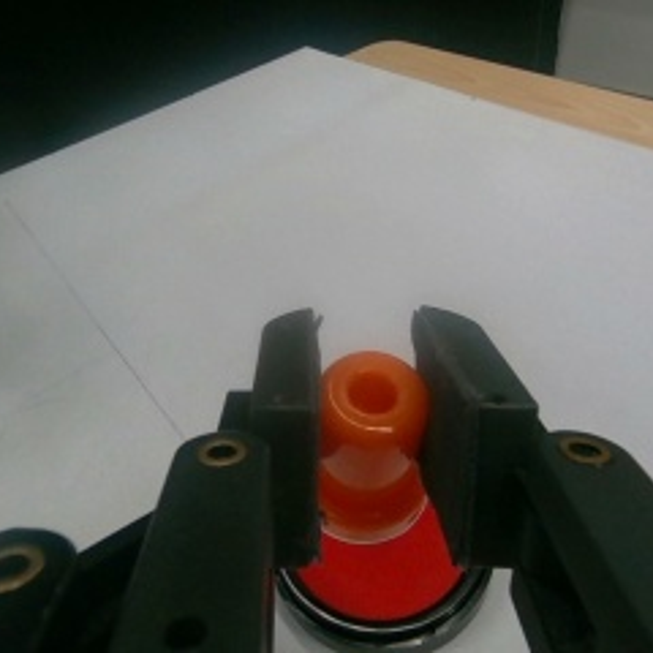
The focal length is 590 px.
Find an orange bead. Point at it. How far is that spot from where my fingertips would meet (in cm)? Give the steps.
Where the fingertips would meet: at (360, 371), depth ~ 11.2 cm
Orange bead: at (374, 412), depth ~ 9.5 cm
Forward = object depth - fingertip depth = 9.5 - 11.2 = -1.7 cm
Right of the fingertips ~ 0.1 cm
Down from the fingertips ~ 0.5 cm
Straight-line distance = sqrt(forward**2 + right**2 + down**2) = sqrt((-1.7)**2 + 0.1**2 + 0.5**2) = 1.8 cm
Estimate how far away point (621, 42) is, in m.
1.49
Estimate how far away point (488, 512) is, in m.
0.08
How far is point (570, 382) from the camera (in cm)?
22.0
